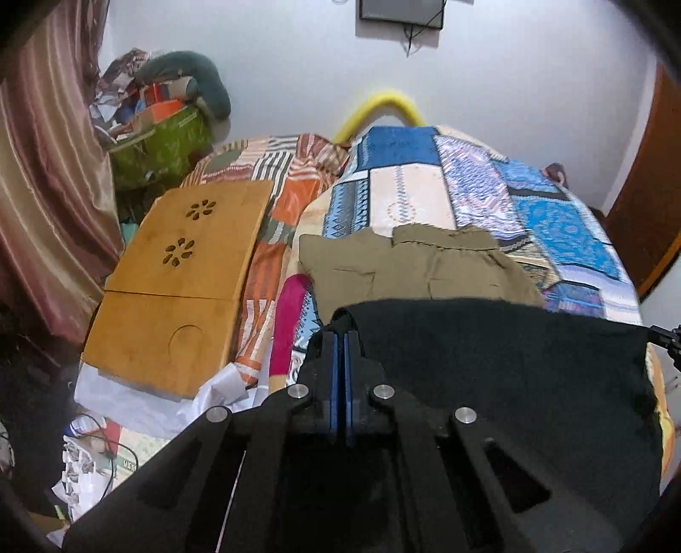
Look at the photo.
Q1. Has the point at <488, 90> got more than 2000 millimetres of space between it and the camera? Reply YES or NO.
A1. NO

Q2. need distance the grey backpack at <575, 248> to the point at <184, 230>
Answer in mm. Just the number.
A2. Grey backpack not visible

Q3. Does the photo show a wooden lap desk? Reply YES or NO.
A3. YES

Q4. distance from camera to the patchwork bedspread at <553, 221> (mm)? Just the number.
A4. 445

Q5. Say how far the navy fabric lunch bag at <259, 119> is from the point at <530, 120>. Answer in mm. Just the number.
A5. Not in view

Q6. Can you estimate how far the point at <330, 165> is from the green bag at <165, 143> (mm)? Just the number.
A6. 817

